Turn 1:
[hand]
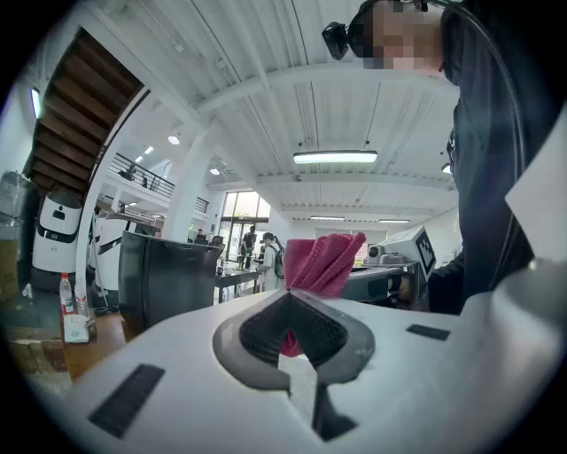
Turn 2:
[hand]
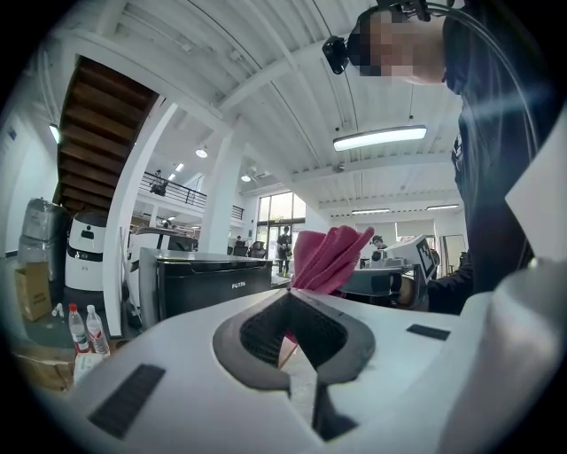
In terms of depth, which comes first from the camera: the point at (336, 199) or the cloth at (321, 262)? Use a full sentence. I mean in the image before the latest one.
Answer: Looking at the point at (336, 199) and the cloth at (321, 262), what sits nearer the lens is the cloth at (321, 262).
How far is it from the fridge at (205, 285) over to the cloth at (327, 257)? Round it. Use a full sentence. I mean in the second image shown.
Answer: The 3D distance between the fridge at (205, 285) and the cloth at (327, 257) comes to 0.3 m.
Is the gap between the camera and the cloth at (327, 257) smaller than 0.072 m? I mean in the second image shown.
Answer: Nope.
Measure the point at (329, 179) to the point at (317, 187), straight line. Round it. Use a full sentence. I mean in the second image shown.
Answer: Going straight from the point at (329, 179) to the point at (317, 187) covers 0.5 m.
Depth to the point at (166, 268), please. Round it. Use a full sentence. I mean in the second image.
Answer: The picture puts the point at (166, 268) at a depth of 0.2 m.
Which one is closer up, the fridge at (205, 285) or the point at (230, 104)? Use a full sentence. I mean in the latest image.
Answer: When the fridge at (205, 285) and the point at (230, 104) are compared by distance to the camera, the closer is the fridge at (205, 285).
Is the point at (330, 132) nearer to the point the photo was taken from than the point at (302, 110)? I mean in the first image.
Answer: Nope.
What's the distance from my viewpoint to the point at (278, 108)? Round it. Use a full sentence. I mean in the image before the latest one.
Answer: The z-distance from the camera to the point at (278, 108) is 1.4 m.
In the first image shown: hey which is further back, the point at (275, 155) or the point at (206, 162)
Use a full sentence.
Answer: Depth comparison of the point at (275, 155) and the point at (206, 162): the farther is the point at (275, 155).
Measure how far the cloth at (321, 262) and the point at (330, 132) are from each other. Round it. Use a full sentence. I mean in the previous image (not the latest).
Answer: The Euclidean distance from the cloth at (321, 262) to the point at (330, 132) measures 2.1 m.
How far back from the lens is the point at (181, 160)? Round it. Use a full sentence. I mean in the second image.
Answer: The distance between the camera and the point at (181, 160) comes out to 5.3 m.
